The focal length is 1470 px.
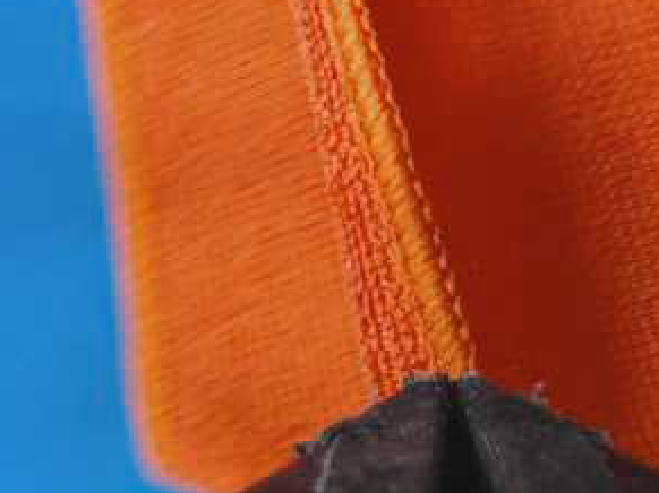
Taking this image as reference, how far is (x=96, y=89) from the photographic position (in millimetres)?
231

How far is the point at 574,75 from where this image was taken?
19.6 cm

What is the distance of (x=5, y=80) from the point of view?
236mm

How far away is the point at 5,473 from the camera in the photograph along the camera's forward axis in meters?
0.222

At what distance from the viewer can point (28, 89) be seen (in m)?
0.234

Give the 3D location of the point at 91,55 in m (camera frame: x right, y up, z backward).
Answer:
(-0.037, 0.029, -0.232)

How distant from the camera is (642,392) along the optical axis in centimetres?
18.4

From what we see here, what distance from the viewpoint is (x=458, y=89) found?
0.199 m

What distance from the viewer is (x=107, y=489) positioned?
0.215m

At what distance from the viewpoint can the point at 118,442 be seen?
0.710 ft
